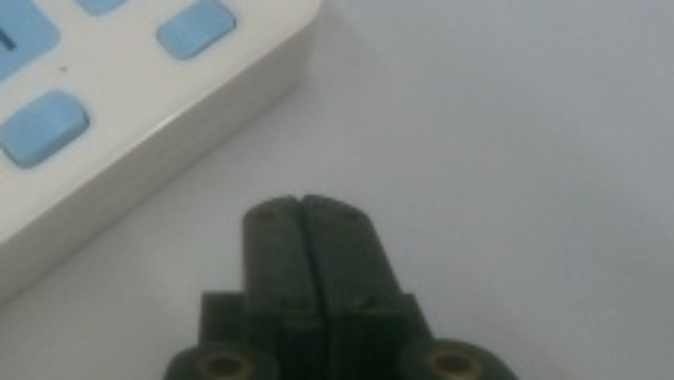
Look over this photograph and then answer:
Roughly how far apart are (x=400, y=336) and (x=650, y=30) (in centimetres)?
17.1

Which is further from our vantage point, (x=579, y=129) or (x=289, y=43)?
(x=579, y=129)

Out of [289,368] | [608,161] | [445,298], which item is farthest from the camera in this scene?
[608,161]

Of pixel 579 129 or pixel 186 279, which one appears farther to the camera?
pixel 579 129

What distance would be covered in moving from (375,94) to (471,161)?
3.1 centimetres

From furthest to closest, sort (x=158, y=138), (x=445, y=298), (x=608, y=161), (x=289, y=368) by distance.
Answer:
(x=608, y=161), (x=445, y=298), (x=158, y=138), (x=289, y=368)

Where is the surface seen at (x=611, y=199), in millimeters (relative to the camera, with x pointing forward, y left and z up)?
(192, -70, -3)

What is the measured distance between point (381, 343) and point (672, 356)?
12.2 cm

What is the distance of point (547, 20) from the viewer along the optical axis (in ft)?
0.70

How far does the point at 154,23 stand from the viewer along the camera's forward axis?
156mm

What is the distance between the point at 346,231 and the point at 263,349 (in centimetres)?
2.8

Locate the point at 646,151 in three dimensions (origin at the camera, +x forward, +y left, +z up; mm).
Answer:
(200, -82, 10)

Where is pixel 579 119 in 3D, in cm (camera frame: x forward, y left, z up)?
(20.1, -6.5, 1.9)

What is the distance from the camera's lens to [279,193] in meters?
0.18

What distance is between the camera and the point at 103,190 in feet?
0.48

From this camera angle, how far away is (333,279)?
0.291ft

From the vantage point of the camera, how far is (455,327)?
17.0 cm

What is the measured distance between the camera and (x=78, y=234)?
154mm

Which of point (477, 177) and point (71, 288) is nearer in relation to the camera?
point (71, 288)

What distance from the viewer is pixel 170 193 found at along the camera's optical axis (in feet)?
0.56

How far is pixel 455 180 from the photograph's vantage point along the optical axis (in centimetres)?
18.6

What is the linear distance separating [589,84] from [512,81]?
0.02 meters
